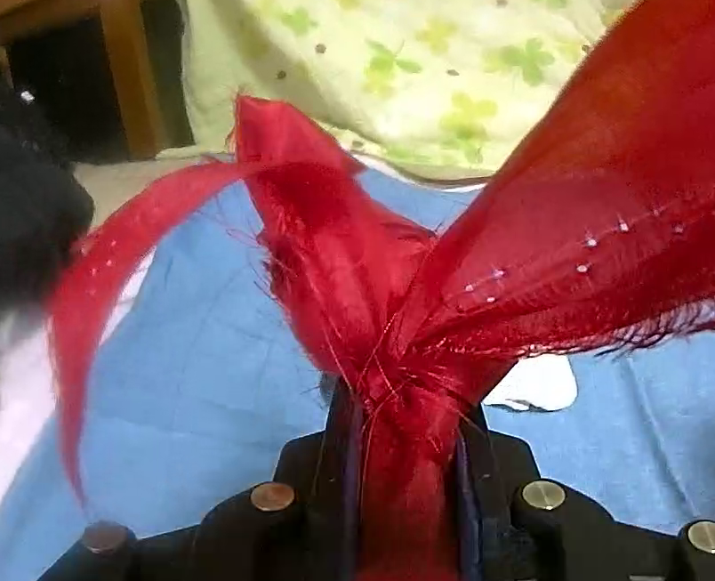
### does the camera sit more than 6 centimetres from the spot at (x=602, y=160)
Yes.

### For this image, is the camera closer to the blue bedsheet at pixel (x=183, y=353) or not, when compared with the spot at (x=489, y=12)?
Yes.

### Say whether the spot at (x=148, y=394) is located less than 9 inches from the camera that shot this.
No.

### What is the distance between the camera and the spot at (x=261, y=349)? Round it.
52 centimetres.

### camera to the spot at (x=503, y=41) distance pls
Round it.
90 centimetres.

